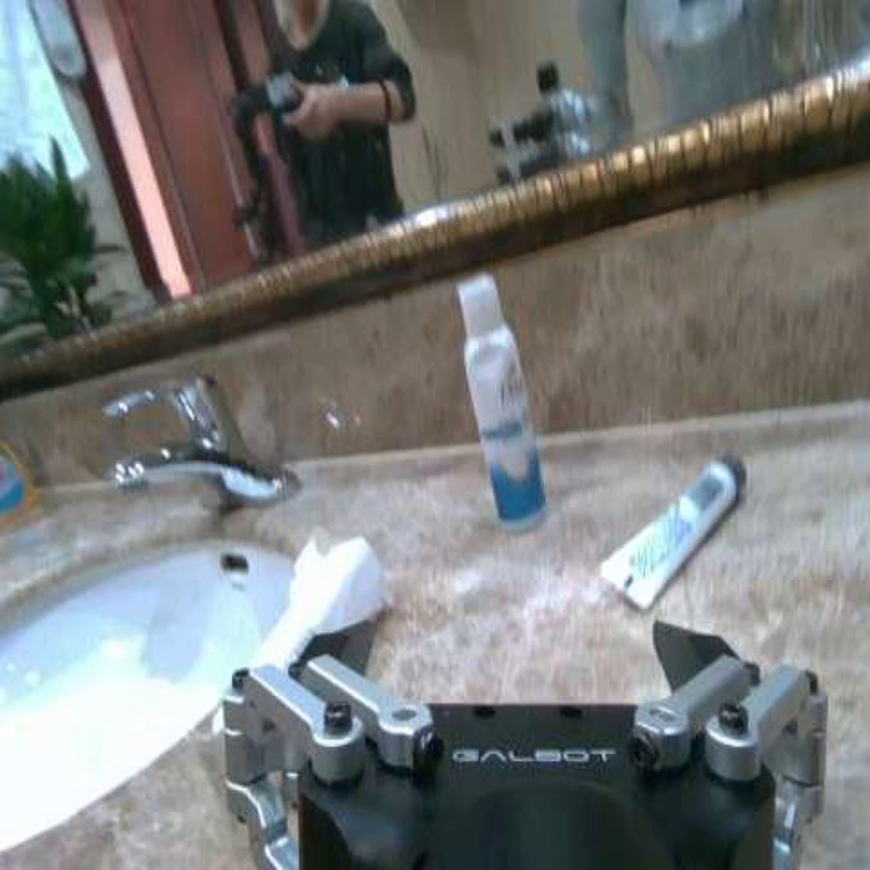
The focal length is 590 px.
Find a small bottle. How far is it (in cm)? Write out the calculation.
Pixel: (497, 381)
Endpoints: (473, 408), (526, 396)
Apparent size = sqrt((526 - 473)**2 + (408 - 396)**2) = 54 px
Physical size ~ 3.8 cm
Distance from the camera = focal length * physical size / apparent size = 590 * 3.8 / 54 = 41.5 cm
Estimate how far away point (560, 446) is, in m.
0.53
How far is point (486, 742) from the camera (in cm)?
13.9
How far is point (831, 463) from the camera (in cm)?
38.9
